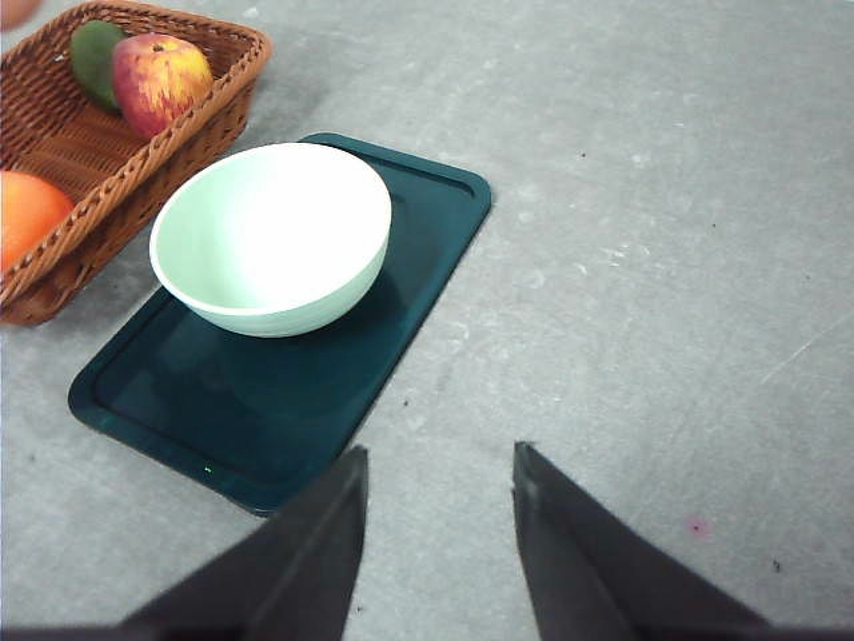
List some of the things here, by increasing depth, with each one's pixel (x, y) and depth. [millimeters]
dark green tray: [252, 421], 333 mm
orange fruit: [31, 206], 361 mm
brown wicker basket: [116, 180], 366 mm
light green bowl: [284, 239], 389 mm
red yellow apple: [156, 78], 414 mm
green avocado: [92, 43], 455 mm

